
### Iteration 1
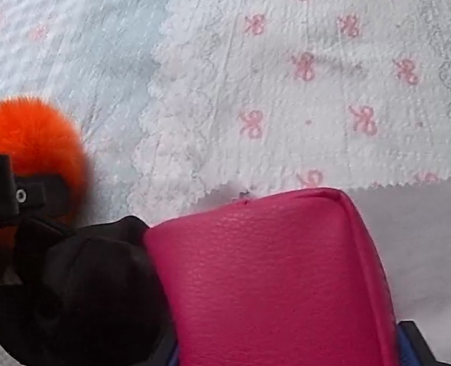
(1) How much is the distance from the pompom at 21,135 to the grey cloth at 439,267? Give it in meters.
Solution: 0.165 m
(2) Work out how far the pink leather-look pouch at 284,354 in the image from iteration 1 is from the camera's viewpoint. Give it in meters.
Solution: 0.085 m
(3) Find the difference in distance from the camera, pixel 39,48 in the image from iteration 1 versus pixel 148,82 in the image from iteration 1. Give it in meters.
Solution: 0.044 m

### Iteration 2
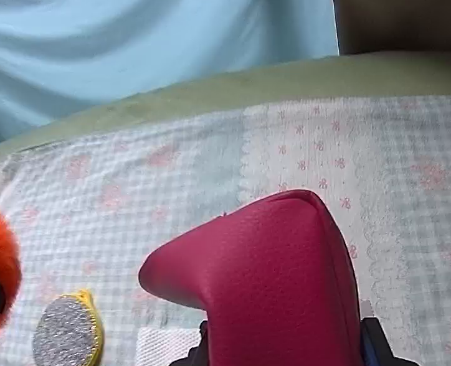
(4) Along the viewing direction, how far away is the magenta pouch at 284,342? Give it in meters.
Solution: 0.088 m
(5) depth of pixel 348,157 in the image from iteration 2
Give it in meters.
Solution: 0.441 m
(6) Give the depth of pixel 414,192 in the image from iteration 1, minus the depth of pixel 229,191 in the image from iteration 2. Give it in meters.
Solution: -0.334 m
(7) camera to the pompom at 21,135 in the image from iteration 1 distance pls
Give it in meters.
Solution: 0.135 m
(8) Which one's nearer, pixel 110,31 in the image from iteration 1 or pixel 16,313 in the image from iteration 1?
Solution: pixel 16,313 in the image from iteration 1
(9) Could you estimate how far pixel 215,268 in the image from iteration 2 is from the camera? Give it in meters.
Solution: 0.105 m
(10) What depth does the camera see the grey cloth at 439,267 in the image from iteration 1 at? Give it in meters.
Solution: 0.118 m
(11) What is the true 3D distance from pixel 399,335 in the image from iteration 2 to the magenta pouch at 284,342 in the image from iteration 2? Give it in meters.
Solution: 0.273 m
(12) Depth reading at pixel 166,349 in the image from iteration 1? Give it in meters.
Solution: 0.092 m
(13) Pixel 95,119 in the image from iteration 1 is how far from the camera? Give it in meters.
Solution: 0.187 m
